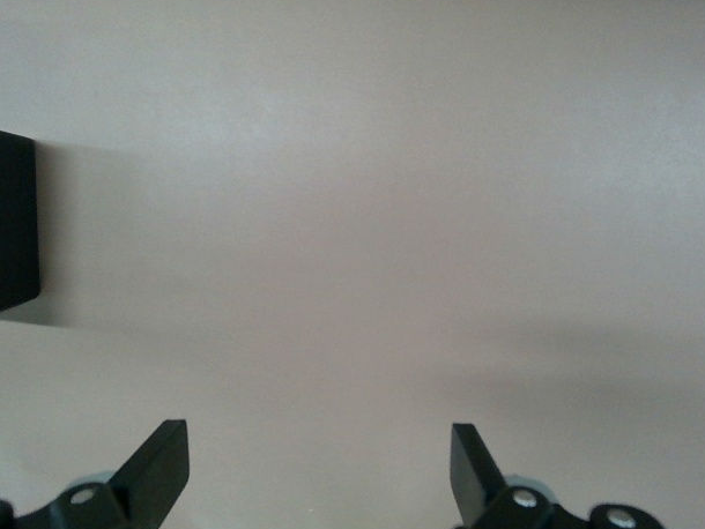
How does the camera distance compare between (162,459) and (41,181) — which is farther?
(41,181)

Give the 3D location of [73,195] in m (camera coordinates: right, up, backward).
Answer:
(-0.381, 0.094, -0.609)

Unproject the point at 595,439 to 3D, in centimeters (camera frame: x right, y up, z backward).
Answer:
(31.9, -23.0, -57.7)

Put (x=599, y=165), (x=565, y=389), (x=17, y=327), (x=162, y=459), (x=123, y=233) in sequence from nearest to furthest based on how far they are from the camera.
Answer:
(x=162, y=459) → (x=599, y=165) → (x=565, y=389) → (x=123, y=233) → (x=17, y=327)

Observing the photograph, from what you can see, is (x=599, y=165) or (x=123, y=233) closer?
(x=599, y=165)

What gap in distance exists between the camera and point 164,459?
5.09 inches

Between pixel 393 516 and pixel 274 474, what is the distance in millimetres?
180

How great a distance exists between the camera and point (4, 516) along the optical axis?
0.324 feet

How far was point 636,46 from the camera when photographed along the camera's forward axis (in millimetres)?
505

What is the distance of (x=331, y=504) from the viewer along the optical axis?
0.634m

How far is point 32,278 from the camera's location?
24.39 inches

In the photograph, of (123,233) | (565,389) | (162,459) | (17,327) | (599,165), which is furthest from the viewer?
(17,327)

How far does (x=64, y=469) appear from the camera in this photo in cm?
67.7

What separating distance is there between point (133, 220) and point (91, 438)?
0.340 m

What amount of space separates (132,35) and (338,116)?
0.284m

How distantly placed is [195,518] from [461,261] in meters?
0.546

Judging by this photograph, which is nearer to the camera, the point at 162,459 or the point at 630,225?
the point at 162,459

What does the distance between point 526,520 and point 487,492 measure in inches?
0.65

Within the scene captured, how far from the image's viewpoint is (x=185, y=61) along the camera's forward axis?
1.854 feet

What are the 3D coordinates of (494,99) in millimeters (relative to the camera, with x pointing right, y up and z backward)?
(168, 196, -531)

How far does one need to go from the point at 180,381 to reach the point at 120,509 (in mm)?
566

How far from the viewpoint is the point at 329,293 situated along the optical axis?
58.9 centimetres

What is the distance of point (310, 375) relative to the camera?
0.609m
